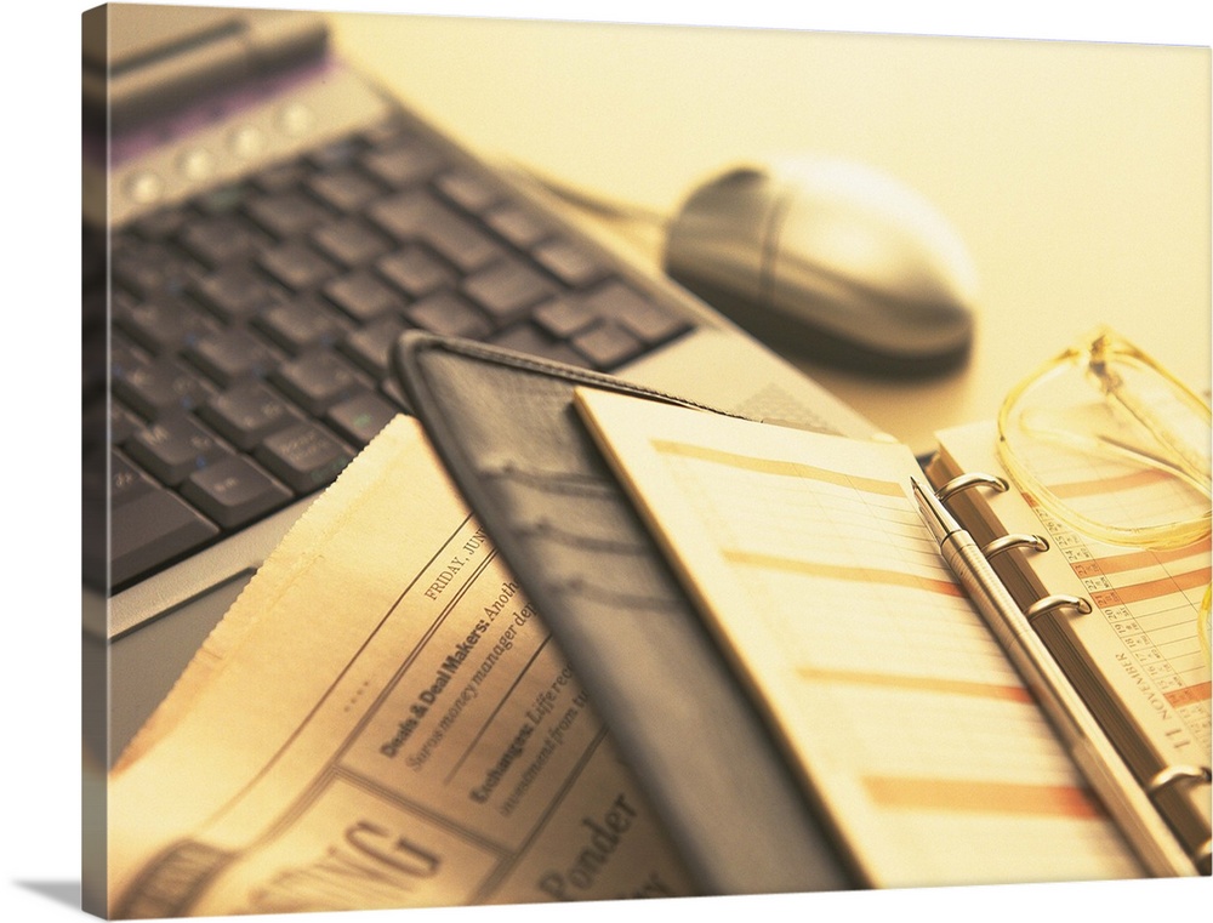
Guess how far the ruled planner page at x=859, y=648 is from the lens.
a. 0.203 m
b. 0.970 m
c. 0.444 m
c.
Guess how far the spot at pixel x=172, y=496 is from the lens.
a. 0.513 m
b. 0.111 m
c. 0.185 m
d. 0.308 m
a.
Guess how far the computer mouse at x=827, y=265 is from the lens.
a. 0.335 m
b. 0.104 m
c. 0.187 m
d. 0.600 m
d.
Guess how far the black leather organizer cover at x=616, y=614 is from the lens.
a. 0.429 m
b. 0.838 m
a.
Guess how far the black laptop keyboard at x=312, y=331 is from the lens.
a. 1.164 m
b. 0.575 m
b.
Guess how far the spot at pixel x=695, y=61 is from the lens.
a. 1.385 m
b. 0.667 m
b.
